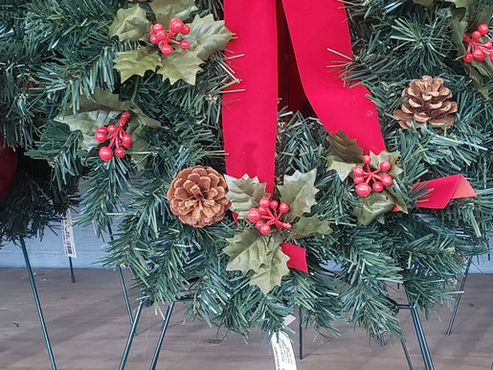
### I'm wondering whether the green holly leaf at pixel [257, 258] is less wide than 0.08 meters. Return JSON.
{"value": true}

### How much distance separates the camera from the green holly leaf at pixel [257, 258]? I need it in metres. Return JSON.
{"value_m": 0.94}

